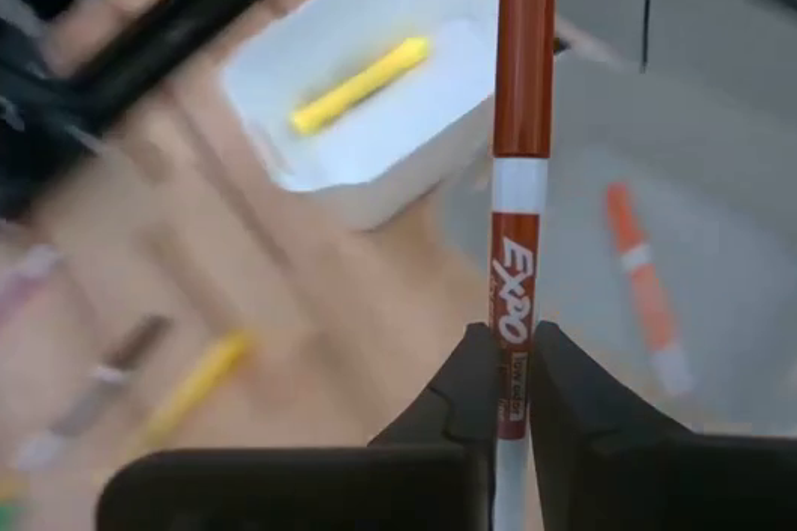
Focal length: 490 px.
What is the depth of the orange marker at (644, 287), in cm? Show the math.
Actual span: about 13.4 cm
Edges: (610, 184), (680, 392)
Span in pixels = sqrt((680 - 610)^2 + (392 - 184)^2) = 219 px
Distance = focal length * actual span / span in pixels = 490 * 13.4 / 219 = 30.0 cm
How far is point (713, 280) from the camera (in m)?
0.289
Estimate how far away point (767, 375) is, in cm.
26.4
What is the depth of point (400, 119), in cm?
37.7
